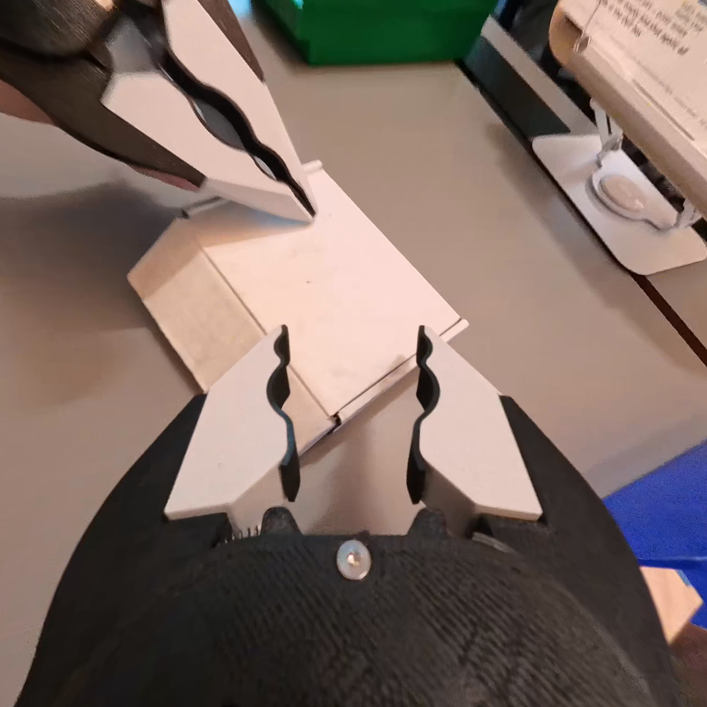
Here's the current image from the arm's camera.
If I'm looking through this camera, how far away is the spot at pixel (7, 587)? The range from the camera to the spot at pixel (7, 587) is 0.137 m.
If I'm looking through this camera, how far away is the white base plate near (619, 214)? The range from the camera to the white base plate near (619, 214) is 0.363 m.
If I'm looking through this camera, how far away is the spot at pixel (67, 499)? The range from the camera to the spot at pixel (67, 499) is 0.154 m.
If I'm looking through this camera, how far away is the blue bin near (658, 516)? The range from the camera to the blue bin near (658, 516) is 0.156 m.
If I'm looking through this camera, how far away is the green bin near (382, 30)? The range from the camera to the green bin near (382, 30) is 0.356 m.
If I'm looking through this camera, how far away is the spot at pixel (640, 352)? The range from the camera to the spot at pixel (640, 352) is 0.286 m.
